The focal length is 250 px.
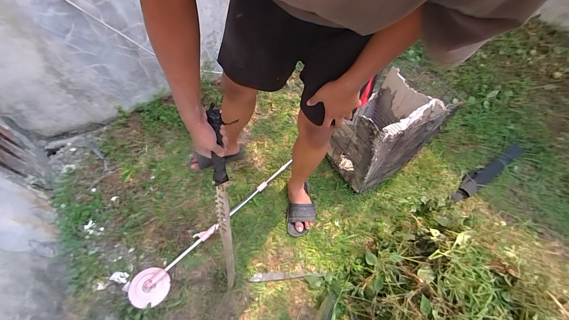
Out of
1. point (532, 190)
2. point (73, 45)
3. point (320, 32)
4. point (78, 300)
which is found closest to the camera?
point (320, 32)

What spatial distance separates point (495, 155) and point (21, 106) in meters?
2.088

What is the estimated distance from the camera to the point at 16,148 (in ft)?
3.041

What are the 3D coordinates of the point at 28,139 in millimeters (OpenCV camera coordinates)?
(-1059, -85, 1030)

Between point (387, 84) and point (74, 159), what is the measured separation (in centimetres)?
140.2

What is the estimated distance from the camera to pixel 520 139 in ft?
4.124

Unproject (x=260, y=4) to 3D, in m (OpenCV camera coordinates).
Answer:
(-0.051, -0.327, 0.523)

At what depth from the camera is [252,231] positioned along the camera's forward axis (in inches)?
40.69

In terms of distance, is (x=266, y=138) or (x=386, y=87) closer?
(x=386, y=87)

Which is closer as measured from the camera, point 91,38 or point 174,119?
point 91,38

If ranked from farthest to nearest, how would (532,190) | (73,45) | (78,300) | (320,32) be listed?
(532,190)
(73,45)
(78,300)
(320,32)

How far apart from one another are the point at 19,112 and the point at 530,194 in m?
2.176

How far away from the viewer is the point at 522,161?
3.872 feet

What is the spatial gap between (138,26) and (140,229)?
0.795 m

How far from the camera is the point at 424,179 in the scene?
3.812 ft

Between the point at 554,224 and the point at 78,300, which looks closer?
the point at 78,300

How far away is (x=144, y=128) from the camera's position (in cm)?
120.9

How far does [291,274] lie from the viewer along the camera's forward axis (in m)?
0.960

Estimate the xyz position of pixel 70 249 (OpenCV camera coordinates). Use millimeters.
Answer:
(-784, 327, 912)

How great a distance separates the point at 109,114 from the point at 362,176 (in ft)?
3.953

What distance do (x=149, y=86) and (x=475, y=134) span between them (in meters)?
1.628

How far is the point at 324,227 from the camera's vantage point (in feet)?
3.465

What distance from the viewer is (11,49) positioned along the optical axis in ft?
2.775
